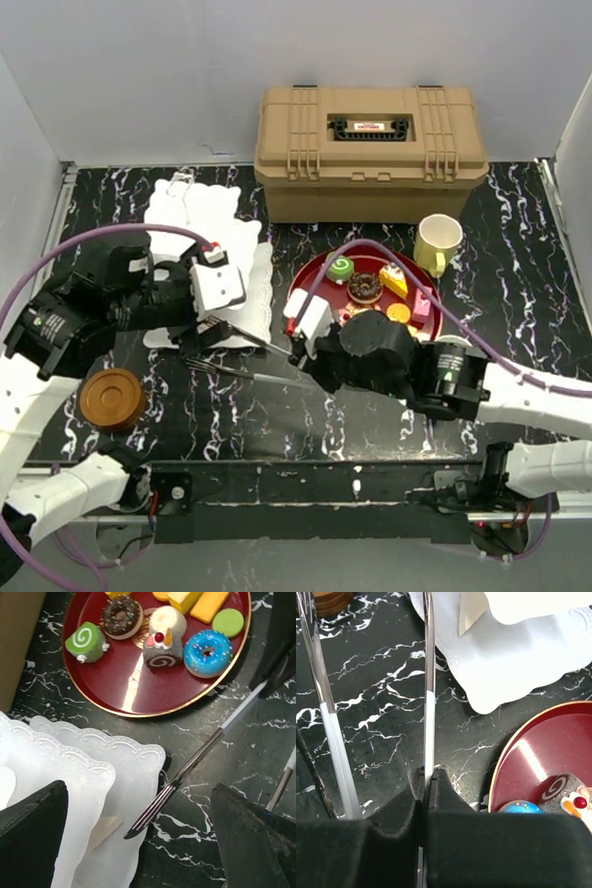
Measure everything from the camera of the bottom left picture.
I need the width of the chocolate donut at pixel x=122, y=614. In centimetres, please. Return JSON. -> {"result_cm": 6.5}
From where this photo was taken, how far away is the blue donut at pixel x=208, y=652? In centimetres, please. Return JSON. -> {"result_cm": 43.8}
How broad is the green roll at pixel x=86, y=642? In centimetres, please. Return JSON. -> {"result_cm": 5.8}
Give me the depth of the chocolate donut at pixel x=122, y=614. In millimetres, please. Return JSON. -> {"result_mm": 482}
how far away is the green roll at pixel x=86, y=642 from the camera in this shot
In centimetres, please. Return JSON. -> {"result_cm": 47.9}
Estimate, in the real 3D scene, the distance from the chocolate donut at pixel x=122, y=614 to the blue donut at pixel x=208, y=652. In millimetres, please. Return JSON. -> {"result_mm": 154}
